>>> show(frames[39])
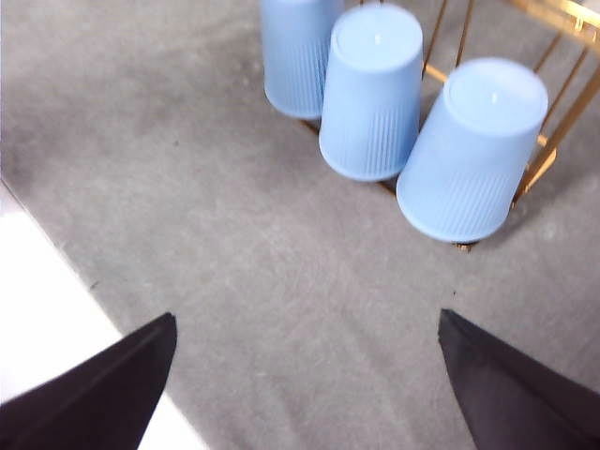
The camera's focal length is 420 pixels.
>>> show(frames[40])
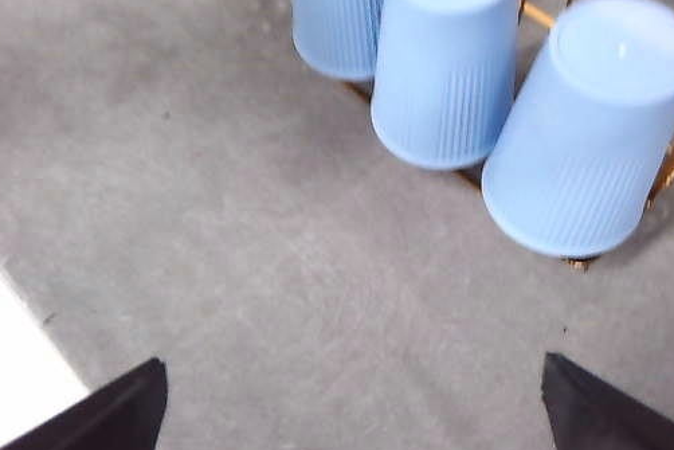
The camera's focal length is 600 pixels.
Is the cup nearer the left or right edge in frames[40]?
right
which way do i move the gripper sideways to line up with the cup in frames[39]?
right
